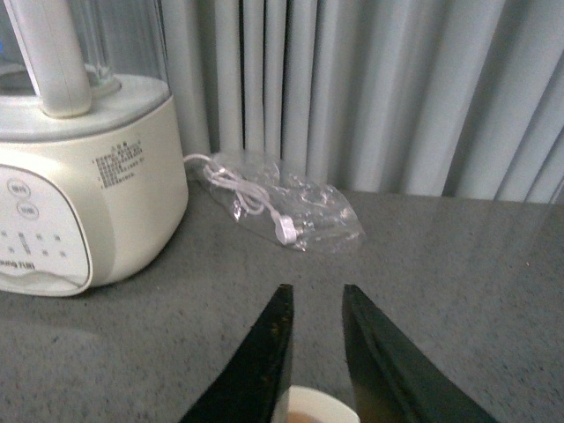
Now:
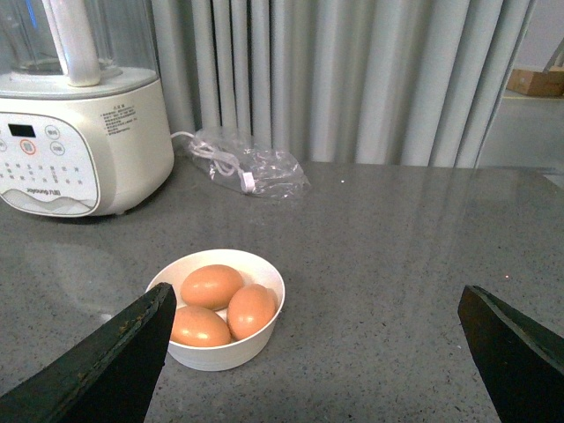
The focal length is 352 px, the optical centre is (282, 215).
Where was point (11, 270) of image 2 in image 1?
out of view
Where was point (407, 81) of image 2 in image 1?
[479, 96]
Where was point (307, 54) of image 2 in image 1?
[359, 59]
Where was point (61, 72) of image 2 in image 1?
[30, 91]
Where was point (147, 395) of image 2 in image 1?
on the gripper
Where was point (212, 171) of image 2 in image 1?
[237, 209]
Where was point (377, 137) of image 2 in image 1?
[437, 164]
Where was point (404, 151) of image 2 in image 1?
[463, 179]
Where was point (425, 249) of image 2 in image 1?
[540, 347]
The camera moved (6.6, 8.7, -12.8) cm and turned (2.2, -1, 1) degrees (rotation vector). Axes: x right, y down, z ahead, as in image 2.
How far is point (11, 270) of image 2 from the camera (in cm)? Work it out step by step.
Match in image 1: out of view, so can't triangulate
Depth by eye ≈ 39.1 cm
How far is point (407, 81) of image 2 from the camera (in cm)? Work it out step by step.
Match in image 1: (479, 96)
Lens distortion: small
With the camera's turn undone = (479, 96) rotated by (-2.2, 1, -1) degrees = (483, 106)
Disparity in x = 483 - 407 = 76 px
Pixels from centre = 483 - 282 = 201 px
Depth = (focal length × move right - pixels from centre × move ahead) / disparity = (352 × 6.6 - 201 × (-12.8)) / 76 = (2323.2 - (-2572.8)) / 76 = 4896 / 76 = 64.4 cm
